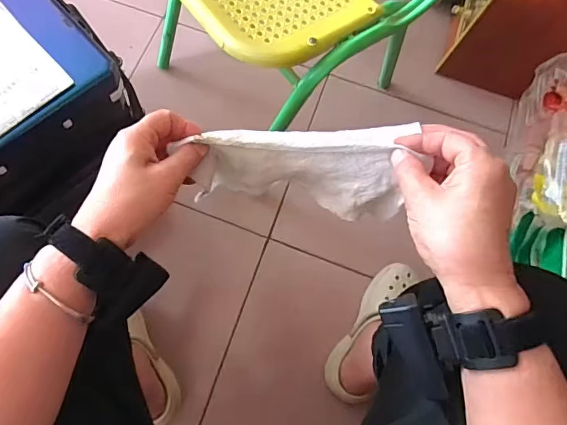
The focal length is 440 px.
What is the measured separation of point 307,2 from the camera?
628 mm

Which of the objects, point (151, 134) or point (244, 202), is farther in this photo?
point (244, 202)

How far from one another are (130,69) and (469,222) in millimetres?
821

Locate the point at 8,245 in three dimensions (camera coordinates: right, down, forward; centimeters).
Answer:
(-21.6, 2.6, 32.9)

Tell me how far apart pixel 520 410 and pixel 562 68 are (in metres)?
0.78

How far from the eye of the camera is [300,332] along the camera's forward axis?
37.86 inches

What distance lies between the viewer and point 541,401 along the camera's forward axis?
0.968 ft

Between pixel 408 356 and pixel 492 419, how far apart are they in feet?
0.21

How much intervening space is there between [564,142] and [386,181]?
0.50m

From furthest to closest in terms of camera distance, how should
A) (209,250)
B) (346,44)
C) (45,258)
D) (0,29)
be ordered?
(209,250) > (346,44) > (0,29) > (45,258)

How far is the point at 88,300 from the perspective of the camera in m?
0.32

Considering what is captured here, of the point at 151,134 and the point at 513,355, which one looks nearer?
the point at 513,355

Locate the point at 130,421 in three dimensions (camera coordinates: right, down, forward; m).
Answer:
(-0.137, 0.185, 0.395)

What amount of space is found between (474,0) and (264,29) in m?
0.60

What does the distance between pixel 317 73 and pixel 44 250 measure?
0.46m

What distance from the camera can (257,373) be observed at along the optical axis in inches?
38.68

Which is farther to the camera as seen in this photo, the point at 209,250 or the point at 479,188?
the point at 209,250

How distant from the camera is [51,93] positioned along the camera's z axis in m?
0.47

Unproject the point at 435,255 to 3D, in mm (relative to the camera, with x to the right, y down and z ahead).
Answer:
(103, 28, 324)

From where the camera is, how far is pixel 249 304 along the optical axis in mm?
996

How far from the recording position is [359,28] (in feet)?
2.06

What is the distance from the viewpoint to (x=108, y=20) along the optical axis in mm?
946

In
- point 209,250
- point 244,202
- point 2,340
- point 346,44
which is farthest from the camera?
point 209,250
